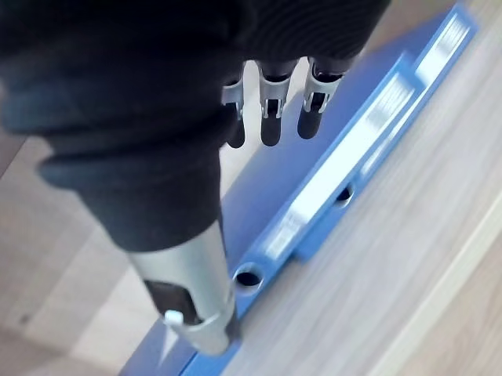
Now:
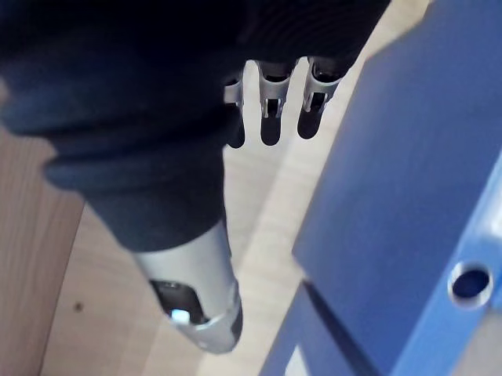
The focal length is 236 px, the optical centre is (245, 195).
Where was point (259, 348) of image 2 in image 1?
hidden
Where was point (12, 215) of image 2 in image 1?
out of view
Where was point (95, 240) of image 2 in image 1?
hidden
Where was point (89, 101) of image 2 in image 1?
on the gripper
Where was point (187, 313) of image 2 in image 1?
on the gripper
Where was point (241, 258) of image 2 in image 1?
hidden
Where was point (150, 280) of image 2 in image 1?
on the gripper
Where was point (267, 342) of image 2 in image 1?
hidden
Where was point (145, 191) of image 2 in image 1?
on the gripper
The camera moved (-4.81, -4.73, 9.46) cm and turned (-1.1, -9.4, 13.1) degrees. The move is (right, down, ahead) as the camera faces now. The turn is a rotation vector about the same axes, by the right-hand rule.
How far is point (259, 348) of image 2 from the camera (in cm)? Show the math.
In image 1: hidden, so can't triangulate
Estimated depth ≈ 36.5 cm
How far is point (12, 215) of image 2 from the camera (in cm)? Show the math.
In image 1: out of view, so can't triangulate
Estimated depth ≈ 20.1 cm
